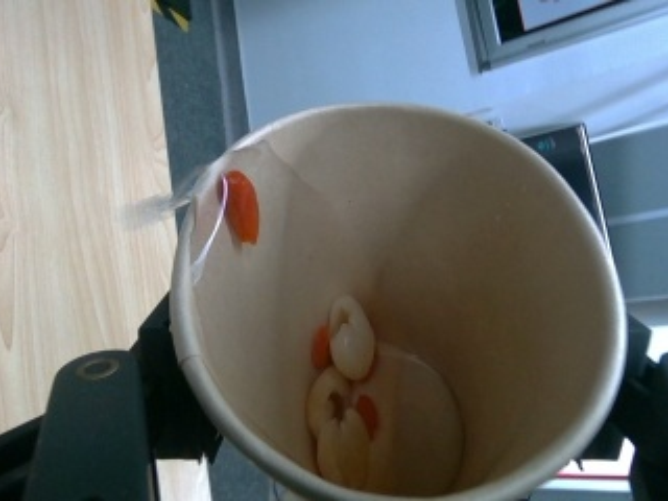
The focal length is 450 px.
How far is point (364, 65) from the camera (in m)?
1.515
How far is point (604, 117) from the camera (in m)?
1.655
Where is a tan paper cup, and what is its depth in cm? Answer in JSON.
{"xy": [397, 301], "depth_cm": 14.4}
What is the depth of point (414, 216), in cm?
12.2
